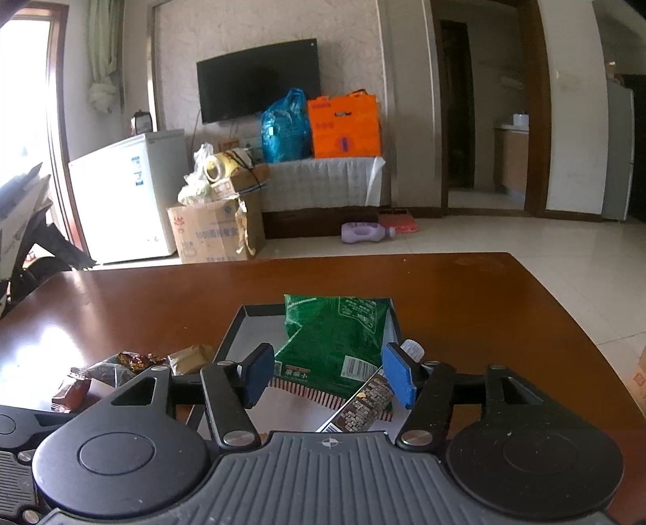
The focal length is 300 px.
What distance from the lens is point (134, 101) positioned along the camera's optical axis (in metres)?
1.911

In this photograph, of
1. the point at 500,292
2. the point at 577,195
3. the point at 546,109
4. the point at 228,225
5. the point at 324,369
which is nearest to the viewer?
the point at 324,369

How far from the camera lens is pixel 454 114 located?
296.7cm

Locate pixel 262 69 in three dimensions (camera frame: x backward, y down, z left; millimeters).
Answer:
(-1757, -1496, 496)

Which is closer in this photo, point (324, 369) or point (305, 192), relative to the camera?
point (324, 369)

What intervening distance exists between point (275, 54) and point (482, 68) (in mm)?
2532

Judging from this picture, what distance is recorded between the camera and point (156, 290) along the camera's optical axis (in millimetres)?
479

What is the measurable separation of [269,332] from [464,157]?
363.8 centimetres

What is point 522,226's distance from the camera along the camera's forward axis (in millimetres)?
2018

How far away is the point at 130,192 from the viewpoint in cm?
165.0

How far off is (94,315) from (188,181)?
1.449 metres

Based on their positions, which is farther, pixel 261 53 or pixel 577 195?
pixel 577 195

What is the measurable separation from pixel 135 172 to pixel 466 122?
3.414 metres

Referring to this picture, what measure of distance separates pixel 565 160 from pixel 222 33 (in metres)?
3.080

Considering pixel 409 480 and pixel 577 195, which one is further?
pixel 577 195

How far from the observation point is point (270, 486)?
42 mm

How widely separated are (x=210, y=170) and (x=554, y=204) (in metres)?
2.786

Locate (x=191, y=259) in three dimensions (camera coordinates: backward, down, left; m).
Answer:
(-1.696, -0.104, 0.854)

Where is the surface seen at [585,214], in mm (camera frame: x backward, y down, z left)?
(-2121, -609, -2501)

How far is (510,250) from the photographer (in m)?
1.621

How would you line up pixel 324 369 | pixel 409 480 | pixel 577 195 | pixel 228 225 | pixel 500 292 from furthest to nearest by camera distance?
pixel 577 195, pixel 228 225, pixel 500 292, pixel 324 369, pixel 409 480

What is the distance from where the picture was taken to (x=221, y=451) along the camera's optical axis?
0.051m

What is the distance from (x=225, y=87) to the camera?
1.836 metres
